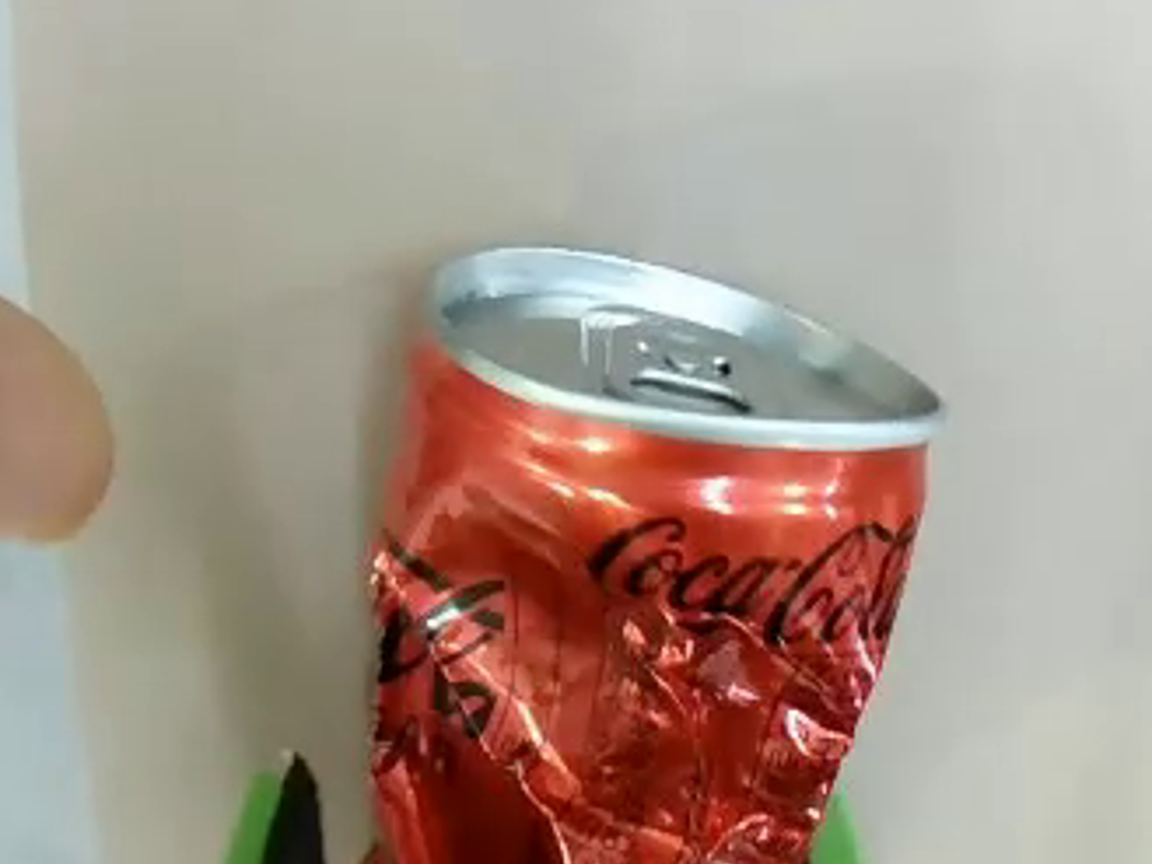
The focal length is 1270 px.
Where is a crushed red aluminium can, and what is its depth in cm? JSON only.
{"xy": [639, 571], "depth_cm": 10.4}
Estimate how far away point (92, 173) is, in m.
0.13
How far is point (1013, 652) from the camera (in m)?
0.16
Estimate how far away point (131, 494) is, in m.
0.15
